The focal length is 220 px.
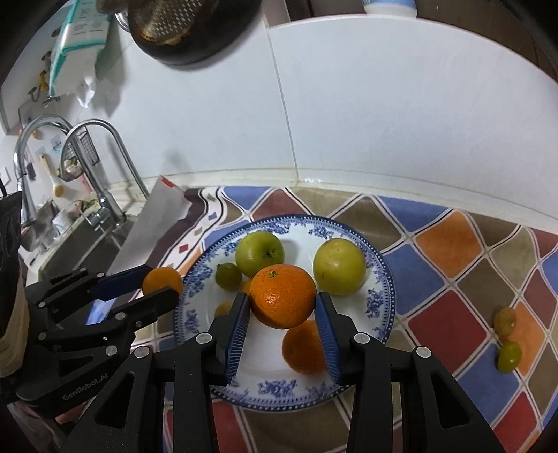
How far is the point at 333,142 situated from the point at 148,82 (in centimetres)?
32.3

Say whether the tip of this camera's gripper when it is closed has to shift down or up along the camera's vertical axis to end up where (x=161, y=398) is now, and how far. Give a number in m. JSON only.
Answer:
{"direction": "down", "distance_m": 0.023}

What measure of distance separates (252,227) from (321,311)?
7.37 inches

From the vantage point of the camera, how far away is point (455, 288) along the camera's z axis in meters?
0.162

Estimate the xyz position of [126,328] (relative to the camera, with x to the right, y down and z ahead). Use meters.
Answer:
(-0.089, 0.051, 0.092)

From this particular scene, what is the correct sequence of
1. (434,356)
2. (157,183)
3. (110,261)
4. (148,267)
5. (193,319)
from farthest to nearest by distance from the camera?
1. (110,261)
2. (157,183)
3. (193,319)
4. (148,267)
5. (434,356)

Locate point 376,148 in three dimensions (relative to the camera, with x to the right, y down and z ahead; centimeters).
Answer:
(10.4, -10.0, 20.5)

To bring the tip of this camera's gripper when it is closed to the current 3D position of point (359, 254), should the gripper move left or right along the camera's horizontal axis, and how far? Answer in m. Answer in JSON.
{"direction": "right", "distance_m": 0.064}

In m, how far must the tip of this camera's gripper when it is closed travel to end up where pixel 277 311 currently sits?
0.018

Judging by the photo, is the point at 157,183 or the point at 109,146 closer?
the point at 157,183

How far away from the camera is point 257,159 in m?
0.283

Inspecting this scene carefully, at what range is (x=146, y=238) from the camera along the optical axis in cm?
29.5

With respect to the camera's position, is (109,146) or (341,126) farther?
(109,146)

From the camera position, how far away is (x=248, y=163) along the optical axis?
0.965 feet

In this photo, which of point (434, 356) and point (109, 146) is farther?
point (109, 146)

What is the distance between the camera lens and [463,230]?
0.574ft

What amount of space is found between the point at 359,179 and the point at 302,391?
0.745 ft

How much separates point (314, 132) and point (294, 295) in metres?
0.191

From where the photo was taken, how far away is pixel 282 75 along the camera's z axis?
0.607ft

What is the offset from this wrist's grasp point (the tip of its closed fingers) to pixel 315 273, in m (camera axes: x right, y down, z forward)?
(0.028, -0.007, 0.054)

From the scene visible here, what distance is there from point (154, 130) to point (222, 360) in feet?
1.341

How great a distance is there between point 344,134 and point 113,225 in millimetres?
591

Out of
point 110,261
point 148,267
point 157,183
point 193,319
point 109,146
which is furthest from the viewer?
point 109,146

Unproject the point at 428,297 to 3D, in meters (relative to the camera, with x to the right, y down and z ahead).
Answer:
(0.140, 0.055, 0.167)

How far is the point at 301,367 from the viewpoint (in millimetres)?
129

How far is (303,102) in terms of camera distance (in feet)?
0.658

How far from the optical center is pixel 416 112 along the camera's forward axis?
15.5 cm
